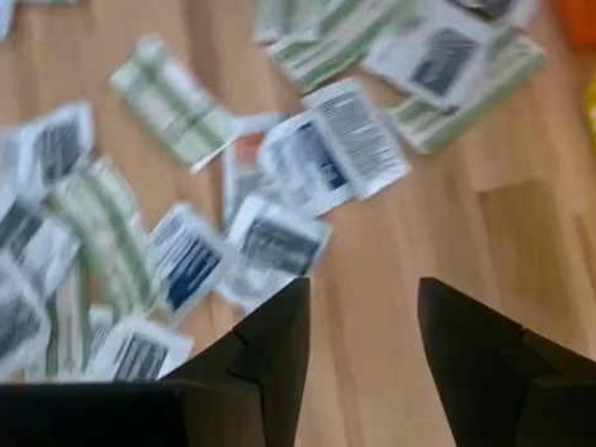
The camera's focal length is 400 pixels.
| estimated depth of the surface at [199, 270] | 20.6 centimeters. |
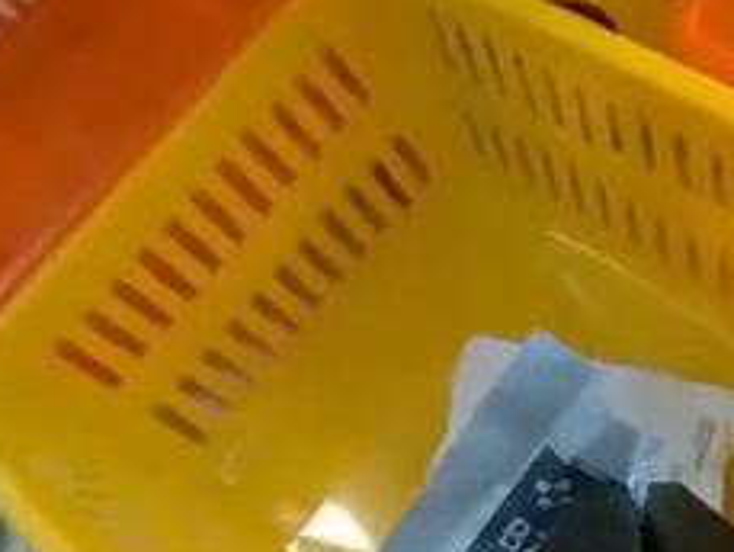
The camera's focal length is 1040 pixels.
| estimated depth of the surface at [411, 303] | 21.6 centimeters. |
